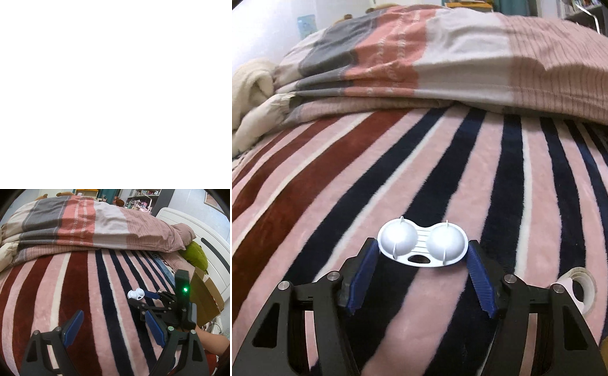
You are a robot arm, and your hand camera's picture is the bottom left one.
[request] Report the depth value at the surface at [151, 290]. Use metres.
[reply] 0.304 metres from the camera.
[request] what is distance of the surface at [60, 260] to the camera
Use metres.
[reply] The camera is 0.275 metres from the surface at [60, 260].
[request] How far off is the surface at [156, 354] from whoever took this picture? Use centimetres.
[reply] Approximately 15.4 centimetres.
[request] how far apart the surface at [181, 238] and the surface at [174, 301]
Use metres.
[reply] Around 0.565 metres.
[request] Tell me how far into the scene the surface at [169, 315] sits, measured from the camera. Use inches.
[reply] 5.5 inches.
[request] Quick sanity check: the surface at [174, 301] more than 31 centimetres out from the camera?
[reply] no
